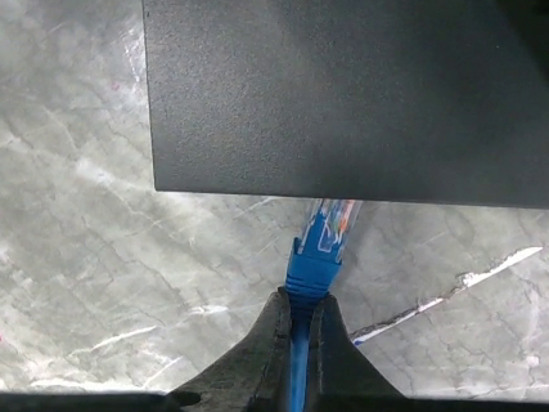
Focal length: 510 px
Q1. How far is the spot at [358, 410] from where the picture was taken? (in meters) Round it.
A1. 0.03

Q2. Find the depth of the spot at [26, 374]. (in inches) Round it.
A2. 7

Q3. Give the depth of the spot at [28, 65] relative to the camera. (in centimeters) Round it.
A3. 14

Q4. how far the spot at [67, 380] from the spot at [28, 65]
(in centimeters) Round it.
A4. 10

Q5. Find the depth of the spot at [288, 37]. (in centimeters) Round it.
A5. 10

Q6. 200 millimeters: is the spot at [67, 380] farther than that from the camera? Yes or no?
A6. no

